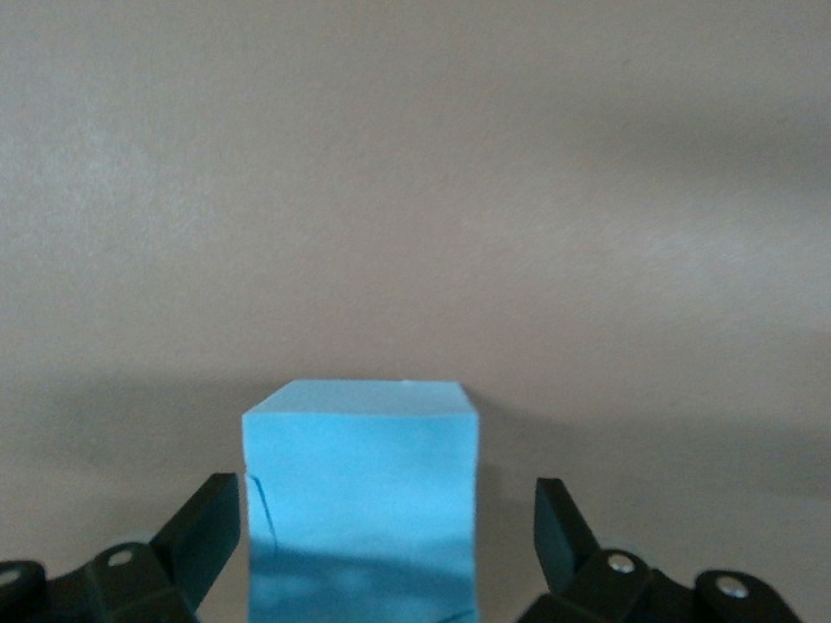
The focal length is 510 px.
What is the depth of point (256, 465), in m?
0.125
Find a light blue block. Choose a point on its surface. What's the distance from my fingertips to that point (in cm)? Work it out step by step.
Where the fingertips would meet: at (387, 507), depth ≈ 16.4 cm
Light blue block: at (361, 479), depth ≈ 12.6 cm
Forward = object depth - fingertip depth = 12.6 - 16.4 = -3.8 cm
Right of the fingertips ≈ -0.4 cm
Down from the fingertips ≈ -2.2 cm
Total distance = sqrt(forward^2 + right^2 + down^2) = sqrt((-3.8)^2 + (-0.4)^2 + (-2.2)^2) = 4.4 cm
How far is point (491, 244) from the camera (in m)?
0.175
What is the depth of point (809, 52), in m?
0.177
